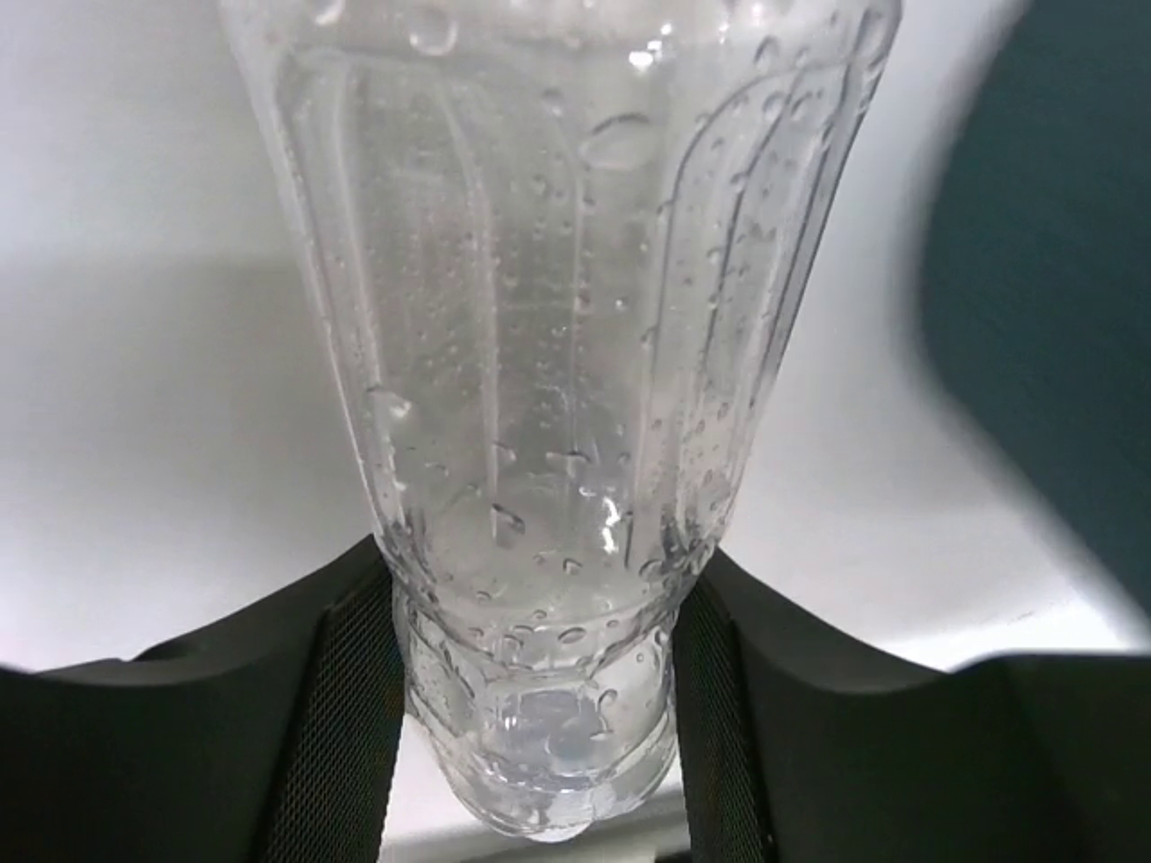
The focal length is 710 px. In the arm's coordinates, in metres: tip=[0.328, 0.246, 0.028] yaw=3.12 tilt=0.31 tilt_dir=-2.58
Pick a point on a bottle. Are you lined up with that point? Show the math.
Bottle: pixel (558, 360)
Spot straight below the gripper: (546, 520)
Offset right in the picture ≈ -0.005 m
Offset up in the picture ≈ 0.068 m
Picture right, in the arm's axes = (cos(yaw), sin(yaw)) = (cos(3.12), sin(3.12)) = (-1.000, 0.022)
Picture up, in the arm's axes = (-sin(yaw), cos(yaw)) = (-0.022, -1.000)
Move = offset right · picture right + offset up · picture up = -0.005 · (-1.000, 0.022) + 0.068 · (-0.022, -1.000) = (0.004, -0.068) m
Goal = tip + move = (0.328, 0.246) + (0.004, -0.068) = (0.332, 0.178) m
Length of the move = √(0.004² + (-0.068)²) = 0.068 m
Lined up (within 0.02 m)? 0.068 ≥ 0.02, so no
